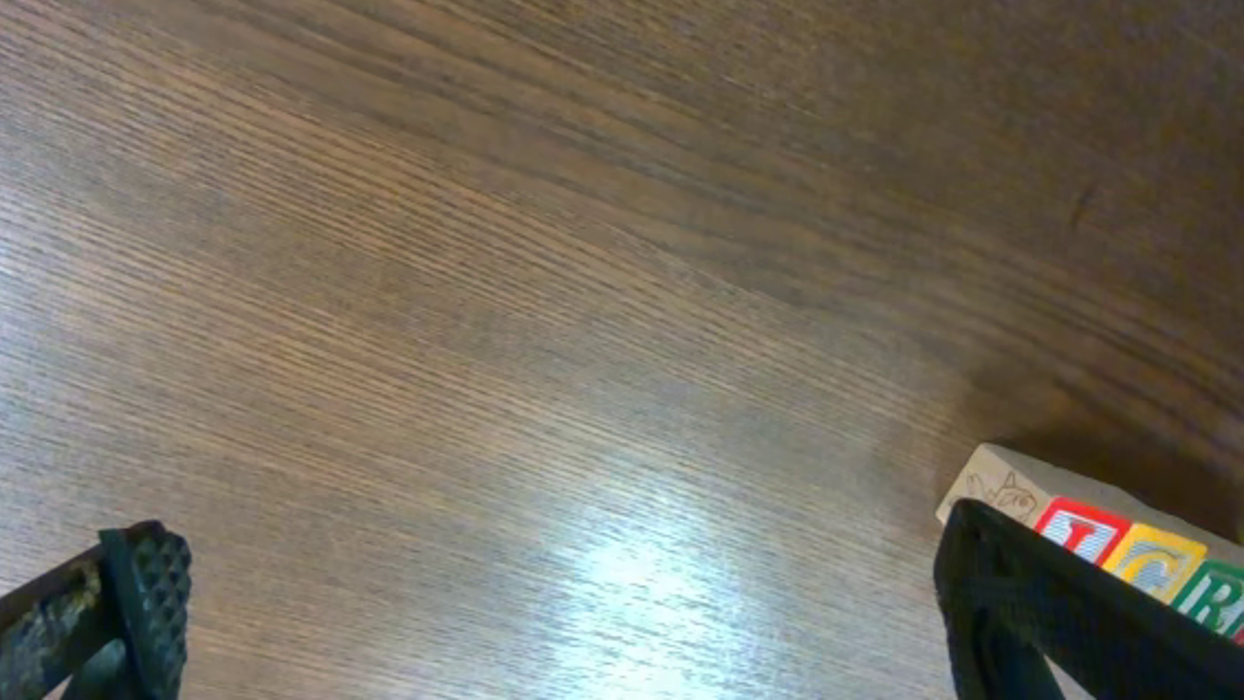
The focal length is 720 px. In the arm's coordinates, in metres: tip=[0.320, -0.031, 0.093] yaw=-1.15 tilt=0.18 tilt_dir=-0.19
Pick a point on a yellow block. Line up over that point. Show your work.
Yellow block: pixel (1152, 560)
Going straight down, the gripper lands at: (497, 312)
Gap right in the image ≈ 0.193 m
Gap up in the image ≈ -0.072 m
Image right, in the arm's axes = (cos(yaw), sin(yaw)) = (cos(-1.15), sin(-1.15)) = (0.408, -0.913)
Image up, in the arm's axes = (-sin(yaw), cos(yaw)) = (0.913, 0.408)
Move = gap right * image right + gap up * image up = 0.193 * (0.408, -0.913) + (-0.072) * (0.913, 0.408) = (0.013, -0.206) m
New position = tip + move = (0.320, -0.031) + (0.013, -0.206) = (0.333, -0.237) m
Length of the move = sqrt(0.013^2 + (-0.206)^2) = 0.206 m
Lined up to begin with (within 0.02 m)? 0.206 >= 0.02, so no
